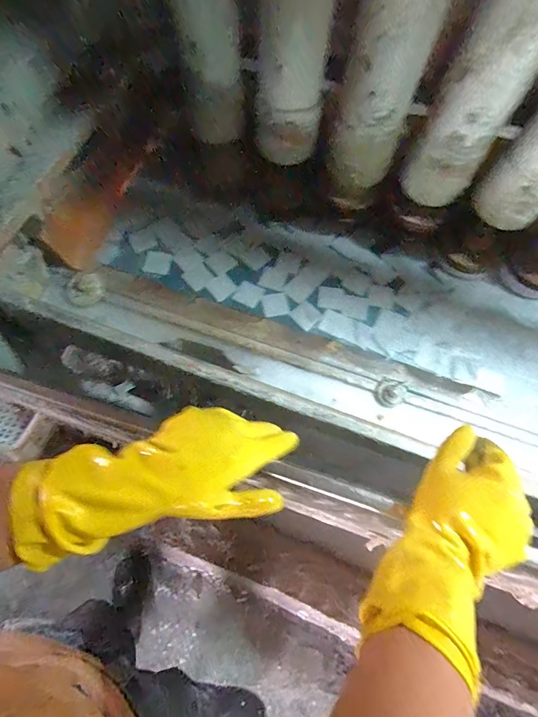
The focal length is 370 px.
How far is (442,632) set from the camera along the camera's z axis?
256mm

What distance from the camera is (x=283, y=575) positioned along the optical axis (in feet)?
3.37

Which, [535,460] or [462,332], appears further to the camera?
[462,332]

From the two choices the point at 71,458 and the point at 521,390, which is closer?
the point at 71,458

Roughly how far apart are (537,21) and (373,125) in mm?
207

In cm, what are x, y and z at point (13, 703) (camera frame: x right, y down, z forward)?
(-20.1, 27.2, 28.9)

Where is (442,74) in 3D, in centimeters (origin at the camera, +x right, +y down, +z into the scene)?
(22.8, -37.4, 48.4)

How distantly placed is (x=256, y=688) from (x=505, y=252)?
1247mm

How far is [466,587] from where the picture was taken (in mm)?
285

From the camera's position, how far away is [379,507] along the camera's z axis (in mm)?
369

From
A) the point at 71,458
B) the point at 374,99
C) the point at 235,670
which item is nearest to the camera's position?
the point at 71,458

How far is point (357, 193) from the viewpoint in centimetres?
64.9

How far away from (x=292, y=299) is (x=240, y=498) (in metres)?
0.42

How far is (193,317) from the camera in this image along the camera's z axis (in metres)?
0.69

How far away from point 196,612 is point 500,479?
42.66 inches

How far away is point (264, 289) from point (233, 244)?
115 millimetres

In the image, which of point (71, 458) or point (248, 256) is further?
point (248, 256)

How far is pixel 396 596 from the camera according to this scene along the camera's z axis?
0.28 metres

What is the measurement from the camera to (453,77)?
47.9 cm

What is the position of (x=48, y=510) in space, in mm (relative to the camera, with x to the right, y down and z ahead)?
(-183, 127, 305)

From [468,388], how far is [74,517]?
0.63m

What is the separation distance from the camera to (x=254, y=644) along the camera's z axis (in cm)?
106.0

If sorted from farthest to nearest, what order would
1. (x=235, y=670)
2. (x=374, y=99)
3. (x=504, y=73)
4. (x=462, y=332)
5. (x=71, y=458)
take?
(x=235, y=670) → (x=462, y=332) → (x=374, y=99) → (x=504, y=73) → (x=71, y=458)
